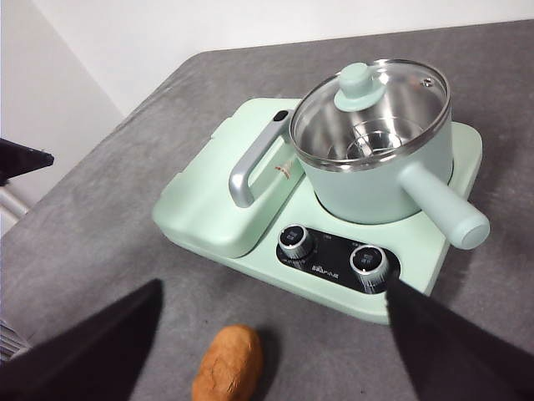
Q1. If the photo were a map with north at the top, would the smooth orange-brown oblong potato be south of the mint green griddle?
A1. Yes.

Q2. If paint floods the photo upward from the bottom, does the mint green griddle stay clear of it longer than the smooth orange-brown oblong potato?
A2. Yes.

